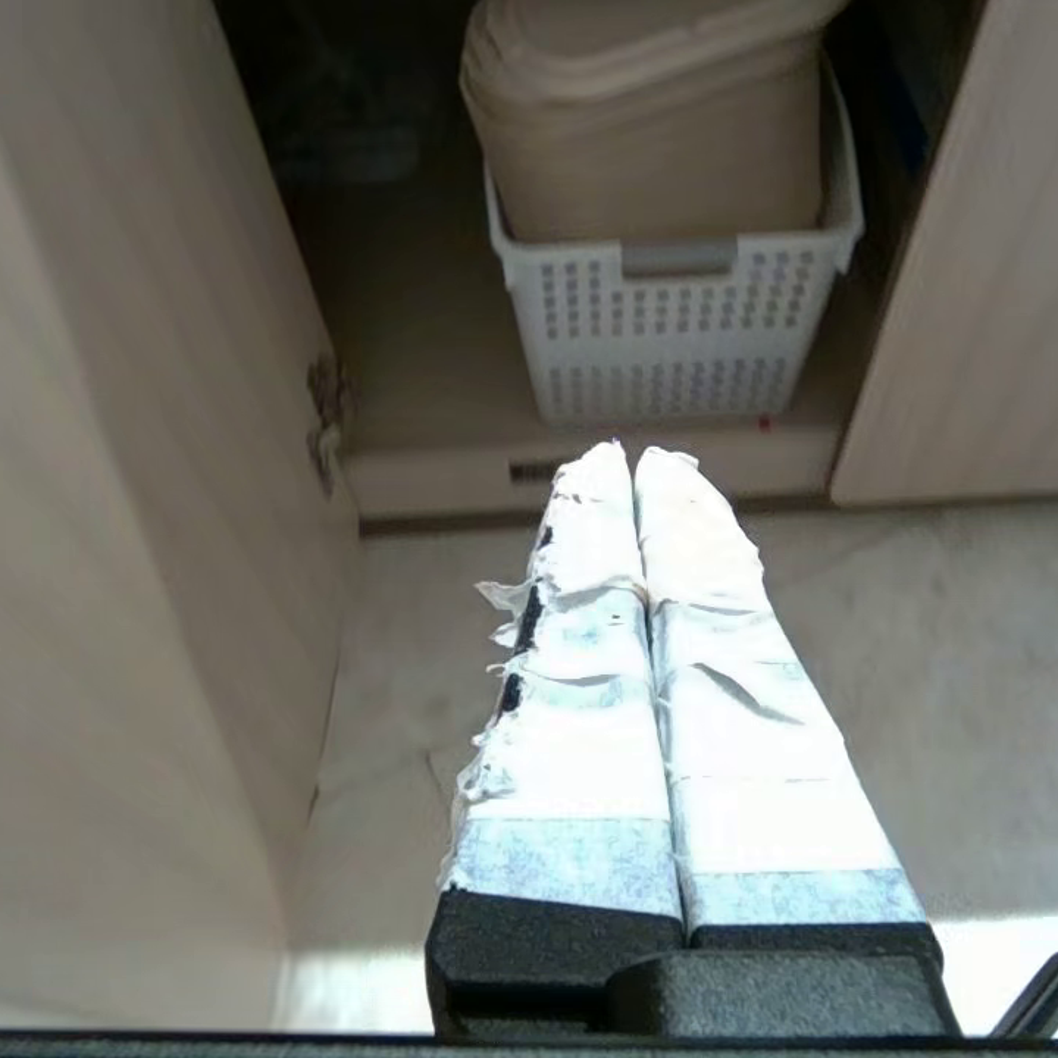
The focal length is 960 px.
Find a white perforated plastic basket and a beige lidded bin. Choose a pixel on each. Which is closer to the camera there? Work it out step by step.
White perforated plastic basket: at (672, 318), depth ≈ 71.8 cm
Beige lidded bin: at (639, 112), depth ≈ 59.6 cm
Comparison: 59.6 < 71.8
Answer: beige lidded bin
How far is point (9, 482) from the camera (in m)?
0.36
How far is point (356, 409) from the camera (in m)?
0.84
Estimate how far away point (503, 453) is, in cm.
76.8
